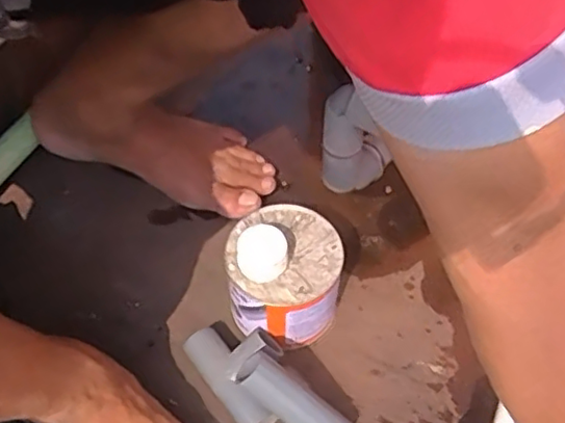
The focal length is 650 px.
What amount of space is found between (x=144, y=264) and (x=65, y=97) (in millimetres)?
176

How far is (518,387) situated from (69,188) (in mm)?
538

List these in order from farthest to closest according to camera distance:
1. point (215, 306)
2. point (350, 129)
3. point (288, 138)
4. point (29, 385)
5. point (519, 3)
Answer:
1. point (288, 138)
2. point (215, 306)
3. point (350, 129)
4. point (29, 385)
5. point (519, 3)

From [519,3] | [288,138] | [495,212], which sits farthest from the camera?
[288,138]

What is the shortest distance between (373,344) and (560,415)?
32.5 centimetres

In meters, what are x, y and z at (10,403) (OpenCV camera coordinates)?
(-0.165, 0.117, 0.385)

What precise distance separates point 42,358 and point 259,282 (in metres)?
0.183

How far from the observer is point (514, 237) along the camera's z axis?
0.258m

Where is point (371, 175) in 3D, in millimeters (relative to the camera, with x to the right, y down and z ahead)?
(82, -32, 602)

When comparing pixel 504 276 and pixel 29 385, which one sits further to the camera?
pixel 29 385

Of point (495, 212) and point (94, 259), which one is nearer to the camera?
point (495, 212)

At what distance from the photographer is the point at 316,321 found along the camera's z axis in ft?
1.856

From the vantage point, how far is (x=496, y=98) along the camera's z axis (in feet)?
0.690

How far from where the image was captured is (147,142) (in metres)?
0.648

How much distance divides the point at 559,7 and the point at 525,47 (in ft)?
0.046

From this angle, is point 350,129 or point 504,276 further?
point 350,129

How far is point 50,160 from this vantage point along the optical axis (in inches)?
27.61

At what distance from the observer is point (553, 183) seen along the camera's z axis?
23.4 cm

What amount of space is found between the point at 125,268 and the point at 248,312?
6.08 inches

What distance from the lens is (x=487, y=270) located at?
270mm

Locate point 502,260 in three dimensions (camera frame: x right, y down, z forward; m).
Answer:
(0.090, 0.020, 0.266)

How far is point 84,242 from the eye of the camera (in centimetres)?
65.5

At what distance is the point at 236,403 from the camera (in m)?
0.530
